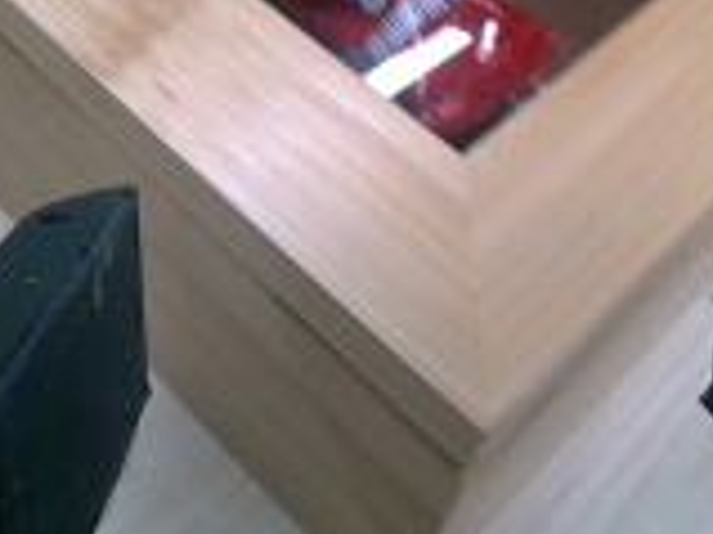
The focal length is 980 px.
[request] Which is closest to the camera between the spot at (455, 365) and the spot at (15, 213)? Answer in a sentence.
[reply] The spot at (455, 365) is nearer.
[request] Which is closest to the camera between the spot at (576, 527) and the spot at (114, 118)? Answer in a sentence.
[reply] The spot at (114, 118) is nearer.
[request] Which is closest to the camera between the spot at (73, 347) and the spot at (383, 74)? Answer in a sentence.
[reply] The spot at (73, 347) is nearer.
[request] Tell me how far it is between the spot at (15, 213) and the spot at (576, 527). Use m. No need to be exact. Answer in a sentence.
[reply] They're about 0.13 m apart.
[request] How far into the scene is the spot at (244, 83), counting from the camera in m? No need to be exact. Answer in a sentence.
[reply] The spot at (244, 83) sits about 0.12 m away.
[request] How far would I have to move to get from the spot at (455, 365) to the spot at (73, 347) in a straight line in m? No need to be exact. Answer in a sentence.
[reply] They're about 0.04 m apart.
